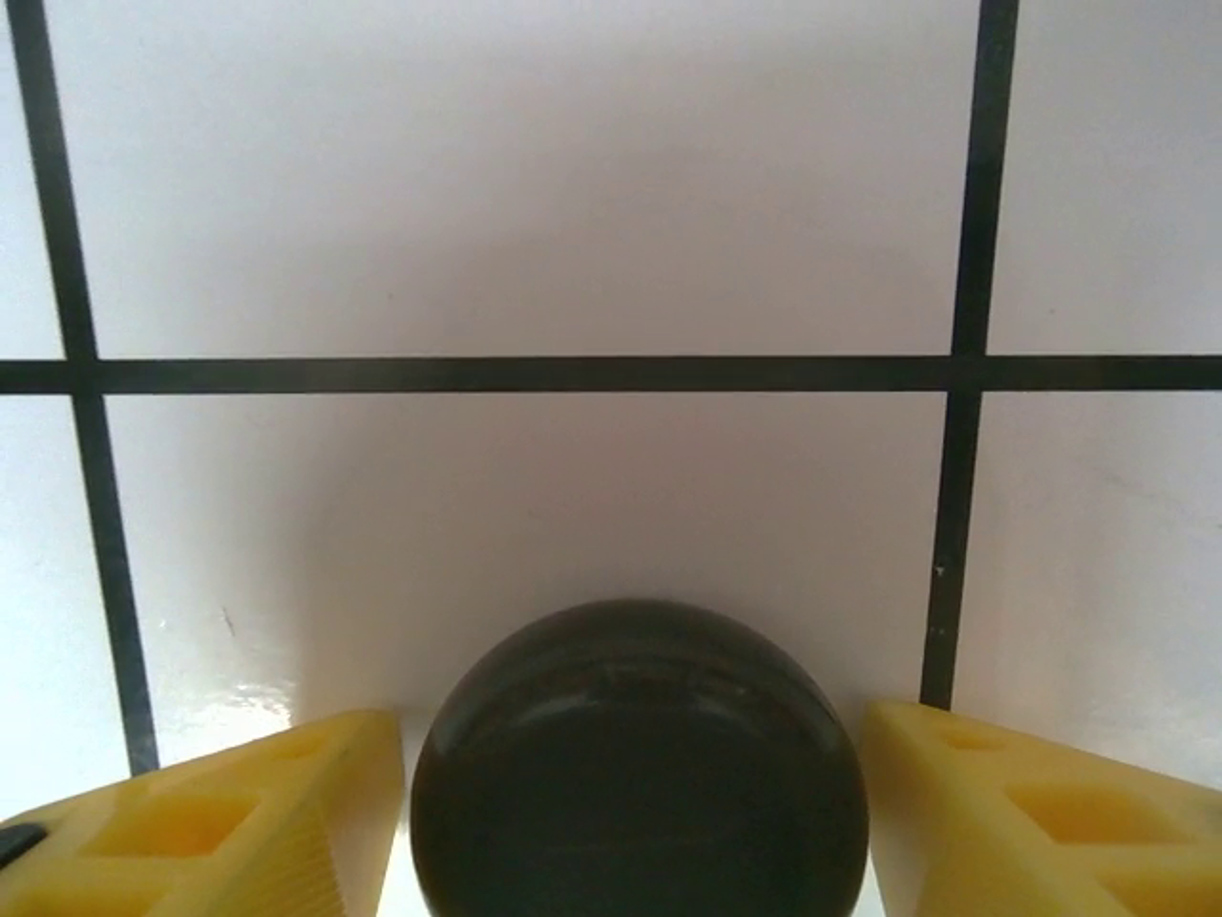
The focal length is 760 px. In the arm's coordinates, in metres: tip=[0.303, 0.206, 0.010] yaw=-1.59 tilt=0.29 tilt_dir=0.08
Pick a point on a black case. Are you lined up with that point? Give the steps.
Black case: pixel (640, 803)
Going straight down, the gripper lands at: (627, 744)
Offset right in the picture: about 0.002 m
Offset up in the picture: about 0.003 m
Picture right, in the arm's axes = (cos(yaw), sin(yaw)) = (cos(-1.59), sin(-1.59)) = (-0.019, -1.000)
Picture up, in the arm's axes = (-sin(yaw), cos(yaw)) = (1.000, -0.019)
Move = offset right * picture right + offset up * picture up = 0.002 * (-0.019, -1.000) + 0.003 * (1.000, -0.019) = (0.003, -0.002) m
New position = tip + move = (0.303, 0.206) + (0.003, -0.002) = (0.306, 0.204) m
Distance to move = sqrt(0.003^2 + (-0.002)^2) = 0.004 m
Lined up (within 0.02 m)? 0.004 < 0.02, so yes
